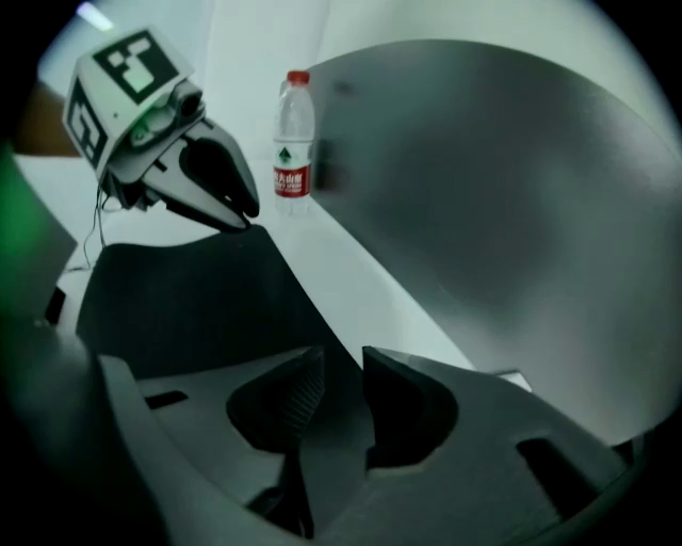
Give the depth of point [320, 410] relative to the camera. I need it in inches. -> Around 4.4 inches.
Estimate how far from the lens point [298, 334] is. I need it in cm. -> Around 15.2 centimeters.
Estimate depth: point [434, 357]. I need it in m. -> Looks like 0.154 meters.
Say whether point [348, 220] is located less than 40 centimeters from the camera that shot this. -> Yes
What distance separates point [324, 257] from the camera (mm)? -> About 228 millimeters.
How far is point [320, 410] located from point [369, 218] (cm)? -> Looks like 22.1 centimeters.
